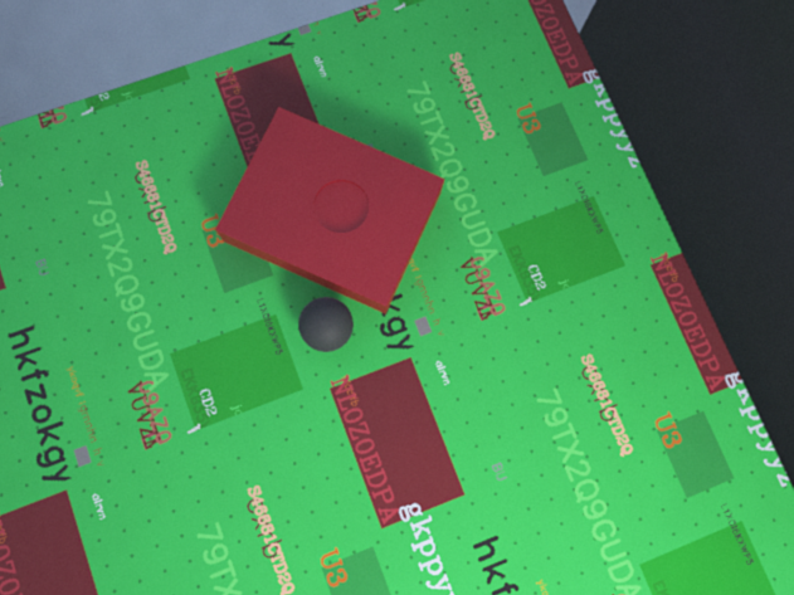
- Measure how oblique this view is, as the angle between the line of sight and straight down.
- approx. 11 degrees
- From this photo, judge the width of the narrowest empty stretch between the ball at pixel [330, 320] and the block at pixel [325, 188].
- approx. 11 mm
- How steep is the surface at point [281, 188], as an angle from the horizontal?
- approx. 0 degrees
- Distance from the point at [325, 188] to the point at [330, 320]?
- approx. 134 mm
